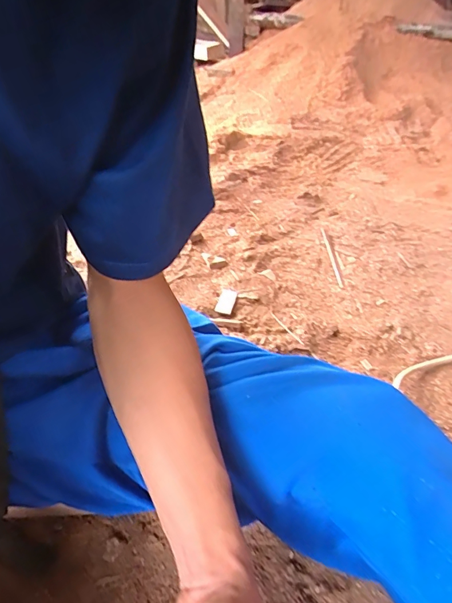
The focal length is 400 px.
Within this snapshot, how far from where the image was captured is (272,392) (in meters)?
0.36

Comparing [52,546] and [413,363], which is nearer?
[52,546]

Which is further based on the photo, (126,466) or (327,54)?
(327,54)

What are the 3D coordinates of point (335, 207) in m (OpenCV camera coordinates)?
(0.291, -0.250, 1.074)

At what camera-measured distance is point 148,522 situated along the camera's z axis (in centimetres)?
44.2

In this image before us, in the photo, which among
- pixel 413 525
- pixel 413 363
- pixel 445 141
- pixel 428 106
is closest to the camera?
pixel 413 525

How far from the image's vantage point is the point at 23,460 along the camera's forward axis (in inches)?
12.83

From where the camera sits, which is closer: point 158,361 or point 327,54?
point 158,361

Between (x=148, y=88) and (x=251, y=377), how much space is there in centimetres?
24.2

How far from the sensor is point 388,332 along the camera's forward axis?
68.2cm

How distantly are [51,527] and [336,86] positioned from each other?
6.289 ft

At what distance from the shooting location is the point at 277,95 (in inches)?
73.24

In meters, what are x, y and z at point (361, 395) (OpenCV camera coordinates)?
(0.119, 0.082, 0.354)

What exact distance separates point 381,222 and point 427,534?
80.5 cm

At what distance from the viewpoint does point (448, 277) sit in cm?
84.3

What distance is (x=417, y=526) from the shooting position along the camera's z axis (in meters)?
0.31

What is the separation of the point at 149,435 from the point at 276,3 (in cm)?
263.2

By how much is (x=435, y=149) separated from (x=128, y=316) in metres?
1.53

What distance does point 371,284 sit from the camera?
0.80 metres

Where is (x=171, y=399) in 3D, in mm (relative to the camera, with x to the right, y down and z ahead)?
(-42, 75, 310)

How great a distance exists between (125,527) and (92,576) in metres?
0.05

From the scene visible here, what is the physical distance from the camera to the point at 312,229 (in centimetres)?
97.2

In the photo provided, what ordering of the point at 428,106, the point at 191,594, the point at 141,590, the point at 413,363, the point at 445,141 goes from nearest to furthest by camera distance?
1. the point at 191,594
2. the point at 141,590
3. the point at 413,363
4. the point at 445,141
5. the point at 428,106
